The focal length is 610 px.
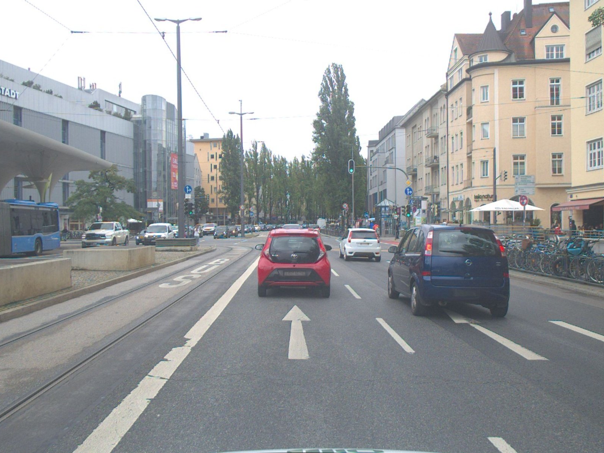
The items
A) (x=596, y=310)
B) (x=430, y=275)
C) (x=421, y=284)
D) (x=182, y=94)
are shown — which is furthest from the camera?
(x=182, y=94)

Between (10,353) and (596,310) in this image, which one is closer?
(10,353)

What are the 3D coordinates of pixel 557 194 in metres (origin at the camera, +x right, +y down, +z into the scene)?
(26.53, -3.11, 63.36)

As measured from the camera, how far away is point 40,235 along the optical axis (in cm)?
3554

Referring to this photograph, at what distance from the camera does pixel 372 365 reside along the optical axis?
266 inches

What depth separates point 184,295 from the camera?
44.3 feet

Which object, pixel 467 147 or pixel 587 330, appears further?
pixel 467 147

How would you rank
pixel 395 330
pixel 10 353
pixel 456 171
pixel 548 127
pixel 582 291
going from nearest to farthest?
pixel 10 353 → pixel 395 330 → pixel 582 291 → pixel 548 127 → pixel 456 171

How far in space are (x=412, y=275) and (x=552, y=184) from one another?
57.9 m

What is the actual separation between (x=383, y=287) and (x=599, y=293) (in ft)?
16.9

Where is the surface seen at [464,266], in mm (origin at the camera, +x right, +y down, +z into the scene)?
(2688, 629, 10086)

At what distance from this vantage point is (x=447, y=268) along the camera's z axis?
1012cm

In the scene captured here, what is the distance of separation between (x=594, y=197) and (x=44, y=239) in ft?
116

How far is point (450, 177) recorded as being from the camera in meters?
78.4

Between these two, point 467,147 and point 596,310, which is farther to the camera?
point 467,147

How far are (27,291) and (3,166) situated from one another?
4072cm

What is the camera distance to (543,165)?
63.0 metres

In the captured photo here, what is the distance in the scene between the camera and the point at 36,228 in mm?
35308

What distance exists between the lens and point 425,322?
33.3 ft

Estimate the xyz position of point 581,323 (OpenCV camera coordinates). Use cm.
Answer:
(470, 155, 1023)

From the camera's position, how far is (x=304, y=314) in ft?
35.2

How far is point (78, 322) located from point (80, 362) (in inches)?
124

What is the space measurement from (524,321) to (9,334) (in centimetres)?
820
